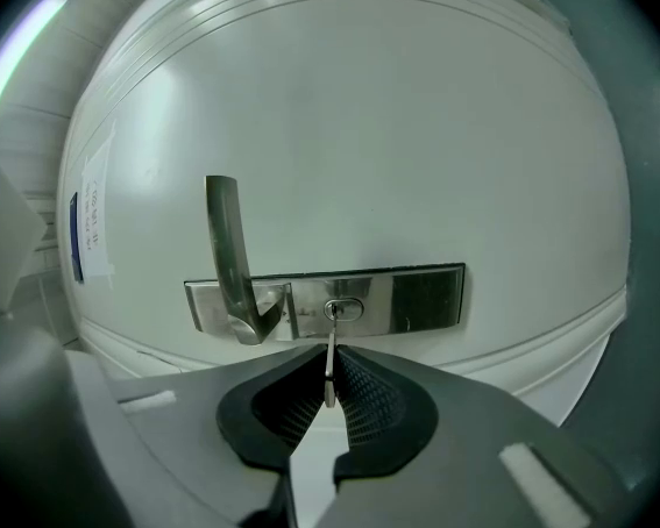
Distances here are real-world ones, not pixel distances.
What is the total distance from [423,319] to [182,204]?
0.296m

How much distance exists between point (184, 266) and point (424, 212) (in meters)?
0.268

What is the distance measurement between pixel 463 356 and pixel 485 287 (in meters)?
0.097

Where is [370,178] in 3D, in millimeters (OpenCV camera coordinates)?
(37, -79, 150)

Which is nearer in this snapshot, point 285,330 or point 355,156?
point 355,156

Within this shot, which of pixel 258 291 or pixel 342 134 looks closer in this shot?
pixel 342 134

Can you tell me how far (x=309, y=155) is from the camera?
0.146 metres

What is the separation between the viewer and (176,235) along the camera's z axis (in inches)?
6.63

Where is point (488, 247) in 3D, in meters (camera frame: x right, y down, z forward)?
(0.175, -0.019, 0.154)

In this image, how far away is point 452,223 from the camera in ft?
0.506

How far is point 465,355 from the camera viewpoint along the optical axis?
0.182 m

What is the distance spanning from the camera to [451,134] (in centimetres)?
13.7

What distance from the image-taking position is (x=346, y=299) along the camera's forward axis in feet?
0.548

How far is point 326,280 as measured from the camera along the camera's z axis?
0.164 meters

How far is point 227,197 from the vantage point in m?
0.121

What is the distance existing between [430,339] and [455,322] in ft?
0.115

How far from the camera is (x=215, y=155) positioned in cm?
15.0

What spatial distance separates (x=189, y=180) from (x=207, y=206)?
0.096 metres

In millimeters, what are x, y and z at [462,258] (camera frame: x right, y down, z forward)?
(141, -6, 160)

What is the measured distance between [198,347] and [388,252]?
263 millimetres
